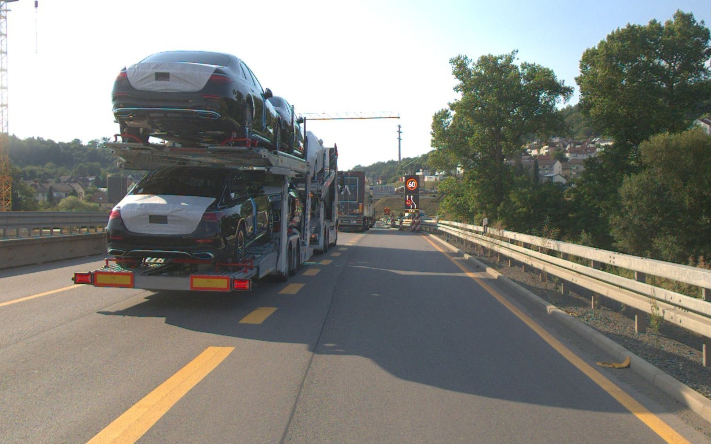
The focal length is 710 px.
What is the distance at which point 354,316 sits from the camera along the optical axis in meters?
9.88

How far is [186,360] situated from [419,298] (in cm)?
579

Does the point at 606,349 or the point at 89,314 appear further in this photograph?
the point at 89,314

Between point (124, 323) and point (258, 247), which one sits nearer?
point (124, 323)

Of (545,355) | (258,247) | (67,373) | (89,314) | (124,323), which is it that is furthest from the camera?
(258,247)

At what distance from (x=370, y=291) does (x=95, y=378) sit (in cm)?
726

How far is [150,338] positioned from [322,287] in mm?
5523

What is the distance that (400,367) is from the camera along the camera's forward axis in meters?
6.92

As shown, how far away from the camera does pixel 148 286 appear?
9879mm

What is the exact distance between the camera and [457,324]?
31.1ft

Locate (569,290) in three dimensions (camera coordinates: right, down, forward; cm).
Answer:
(397, 121, 1317)

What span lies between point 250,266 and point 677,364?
244 inches

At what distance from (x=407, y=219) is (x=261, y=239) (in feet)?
170

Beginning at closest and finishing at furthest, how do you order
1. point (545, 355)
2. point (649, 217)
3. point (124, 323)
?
1. point (545, 355)
2. point (124, 323)
3. point (649, 217)

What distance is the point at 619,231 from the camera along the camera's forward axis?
78599mm

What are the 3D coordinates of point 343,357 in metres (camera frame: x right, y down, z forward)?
(-0.12, 1.32, 7.30)

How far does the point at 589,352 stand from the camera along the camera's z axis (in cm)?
775

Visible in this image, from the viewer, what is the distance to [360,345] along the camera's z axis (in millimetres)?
7878

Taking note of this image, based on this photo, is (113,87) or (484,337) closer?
(484,337)

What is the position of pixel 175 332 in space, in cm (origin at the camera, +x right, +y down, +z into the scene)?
(-213, 125, 847)

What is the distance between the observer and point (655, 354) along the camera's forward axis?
7323 millimetres

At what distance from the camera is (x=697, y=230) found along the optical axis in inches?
2875

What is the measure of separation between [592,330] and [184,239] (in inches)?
212
